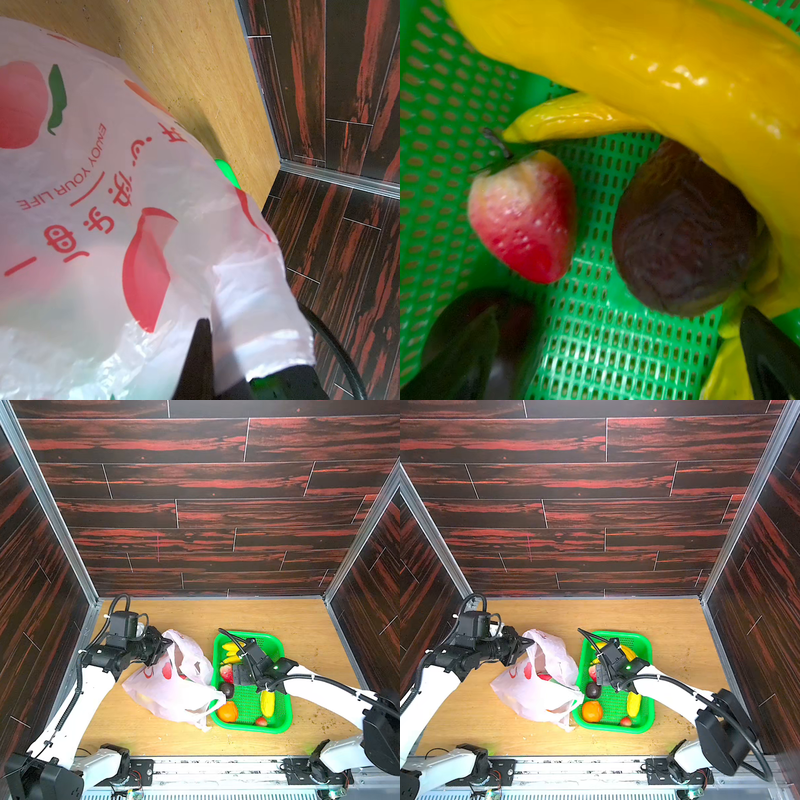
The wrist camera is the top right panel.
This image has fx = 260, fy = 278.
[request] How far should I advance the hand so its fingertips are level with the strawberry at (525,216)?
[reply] ~5.2 cm
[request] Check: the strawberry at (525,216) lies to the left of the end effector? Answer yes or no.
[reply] yes
